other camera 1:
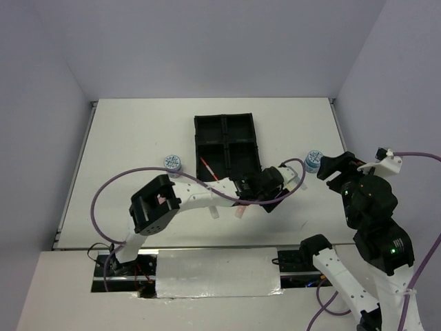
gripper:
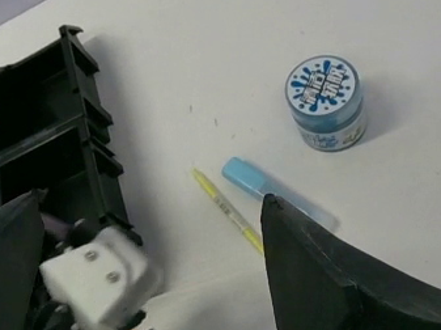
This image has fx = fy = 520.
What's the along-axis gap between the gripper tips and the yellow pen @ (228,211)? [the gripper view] roughly 191 millimetres
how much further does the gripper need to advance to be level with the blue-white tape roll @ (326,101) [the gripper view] roughly 230 millimetres
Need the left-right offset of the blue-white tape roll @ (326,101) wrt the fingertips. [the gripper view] right: 139 millimetres
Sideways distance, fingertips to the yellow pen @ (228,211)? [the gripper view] right: 62 millimetres
